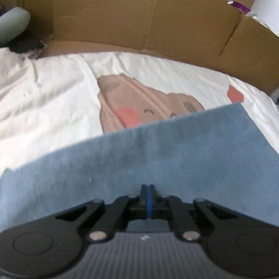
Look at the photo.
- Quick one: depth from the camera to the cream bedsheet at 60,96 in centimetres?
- Approx. 23.3cm.
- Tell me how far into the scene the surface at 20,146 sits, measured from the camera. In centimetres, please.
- Approx. 17.5cm.
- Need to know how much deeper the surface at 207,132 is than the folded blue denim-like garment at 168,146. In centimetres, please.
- Approx. 2.9cm.
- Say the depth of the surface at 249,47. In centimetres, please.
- Approx. 29.1cm.
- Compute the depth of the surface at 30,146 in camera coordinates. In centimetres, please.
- Approx. 17.9cm.
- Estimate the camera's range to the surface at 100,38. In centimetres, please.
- Approx. 39.1cm.
